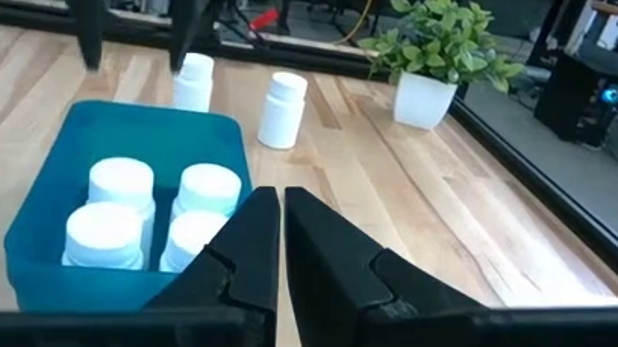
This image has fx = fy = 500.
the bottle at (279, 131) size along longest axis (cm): 7.7
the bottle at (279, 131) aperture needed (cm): 3.9
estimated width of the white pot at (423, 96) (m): 0.062
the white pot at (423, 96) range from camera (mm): 588
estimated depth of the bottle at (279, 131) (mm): 494
